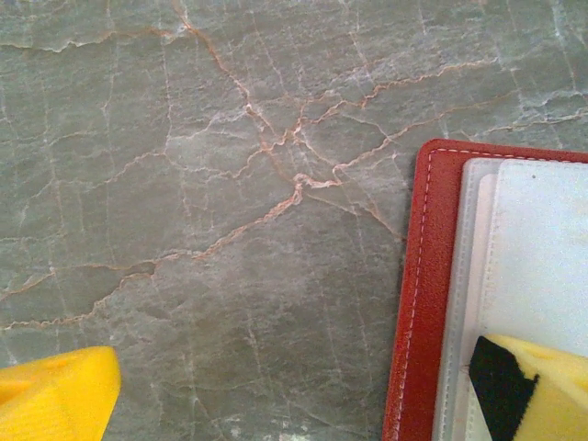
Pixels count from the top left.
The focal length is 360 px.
Operator: Range to the spot at column 413, row 401? Use cm. Answer in JSON.
Robot: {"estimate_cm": 10.4}
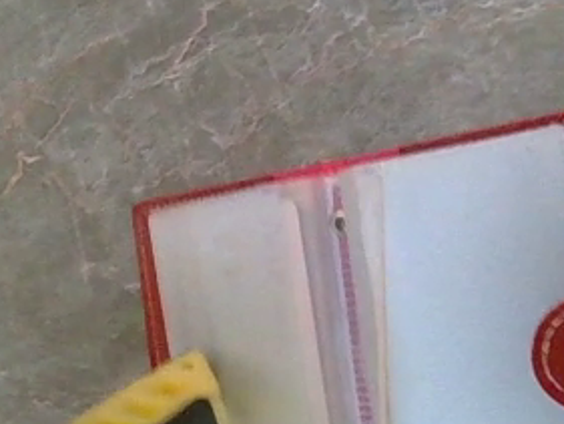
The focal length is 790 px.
Operator: Range to the spot at column 362, row 123? Use cm. Answer in JSON.
Robot: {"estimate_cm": 20.3}
